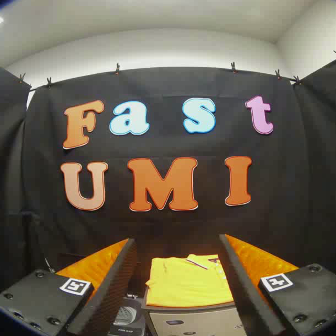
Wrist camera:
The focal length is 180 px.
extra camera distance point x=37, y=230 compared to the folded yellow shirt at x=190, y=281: 397 mm
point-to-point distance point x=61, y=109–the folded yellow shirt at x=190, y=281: 1336 mm
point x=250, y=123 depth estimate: 1069 mm
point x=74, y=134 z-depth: 1019 mm
